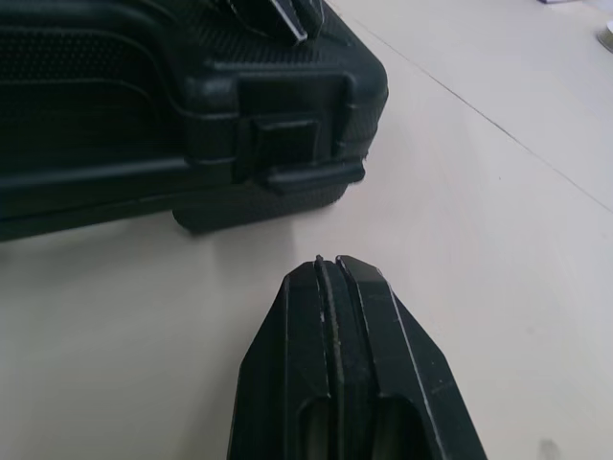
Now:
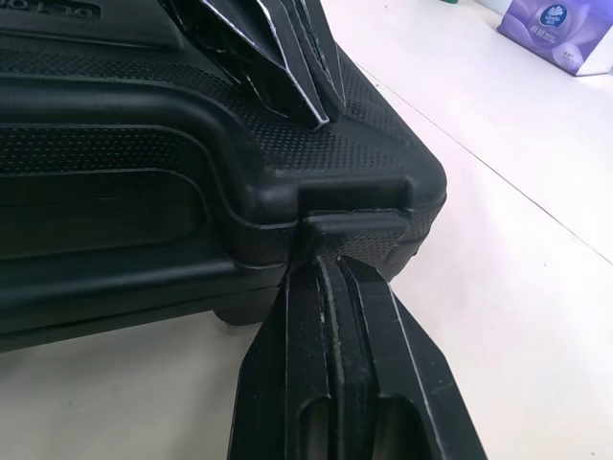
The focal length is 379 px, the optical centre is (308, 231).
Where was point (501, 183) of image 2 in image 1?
[456, 101]
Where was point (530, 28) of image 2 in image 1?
out of view
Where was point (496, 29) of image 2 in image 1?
out of view
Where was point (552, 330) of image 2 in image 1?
[495, 228]
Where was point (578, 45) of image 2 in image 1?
out of view
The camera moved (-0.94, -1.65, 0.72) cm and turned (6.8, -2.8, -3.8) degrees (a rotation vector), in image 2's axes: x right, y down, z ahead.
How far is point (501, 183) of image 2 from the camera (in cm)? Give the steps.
In image 1: (456, 101)
Lens distortion: small
Corrected for the turn = (456, 101) rotated by (-6.8, 2.8, 3.8) degrees = (480, 158)
Parallax in y = 158 - 183 = -25 px
Pixels from centre = 158 - 231 = -73 px
Depth = (focal length * move down - pixels from centre * move ahead) / parallax = (379 * (-1.65) - (-73) * 0.72) / (-25) = (-625.35 - (-52.56)) / (-25) = -572.79 / (-25) = 22.9 cm
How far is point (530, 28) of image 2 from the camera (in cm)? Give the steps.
In image 1: out of view, so can't triangulate
Depth by eye ~ 45.0 cm
